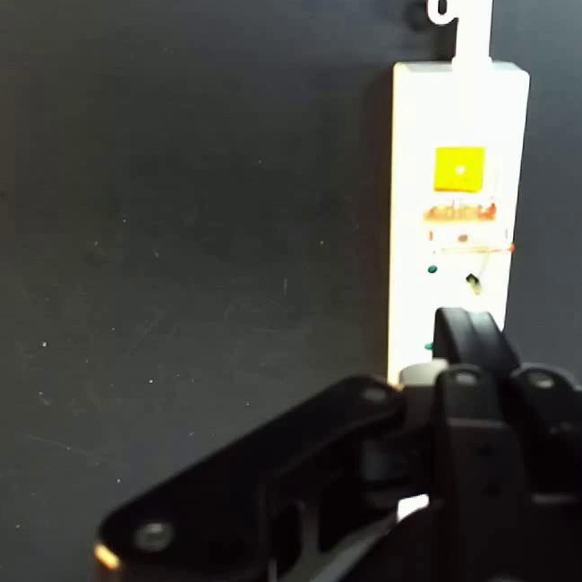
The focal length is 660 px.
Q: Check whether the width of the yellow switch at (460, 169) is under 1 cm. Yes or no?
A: no
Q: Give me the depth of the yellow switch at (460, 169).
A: 28.7 cm.
